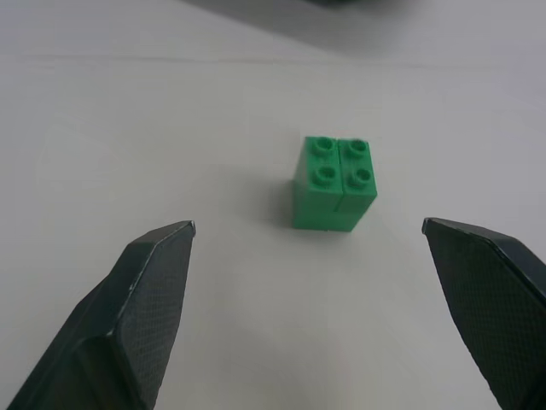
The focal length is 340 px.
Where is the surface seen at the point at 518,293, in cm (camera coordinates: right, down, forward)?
(4.7, 1.7, 6.3)

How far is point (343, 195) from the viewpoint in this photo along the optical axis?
142 mm

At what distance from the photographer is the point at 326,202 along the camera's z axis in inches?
5.75

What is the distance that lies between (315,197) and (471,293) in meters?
0.076

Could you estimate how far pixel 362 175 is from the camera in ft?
0.476

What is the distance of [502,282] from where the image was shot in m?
0.067

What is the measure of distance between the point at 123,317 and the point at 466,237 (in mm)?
76

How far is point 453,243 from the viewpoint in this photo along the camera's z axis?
3.38 inches

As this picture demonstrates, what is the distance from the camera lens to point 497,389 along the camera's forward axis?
0.069 metres

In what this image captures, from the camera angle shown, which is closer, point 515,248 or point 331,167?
point 515,248

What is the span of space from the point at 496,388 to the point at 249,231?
109 millimetres

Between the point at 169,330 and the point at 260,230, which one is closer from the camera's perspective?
the point at 169,330

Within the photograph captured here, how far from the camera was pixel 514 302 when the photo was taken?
0.064 meters

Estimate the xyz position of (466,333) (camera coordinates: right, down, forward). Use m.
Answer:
(0.046, 0.031, 0.080)

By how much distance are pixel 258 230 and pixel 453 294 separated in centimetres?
9.2

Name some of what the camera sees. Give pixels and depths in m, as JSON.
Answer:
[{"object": "green cube", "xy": [334, 184], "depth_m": 0.143}]

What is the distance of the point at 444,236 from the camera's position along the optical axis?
0.090 metres

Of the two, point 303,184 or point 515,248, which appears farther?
point 303,184
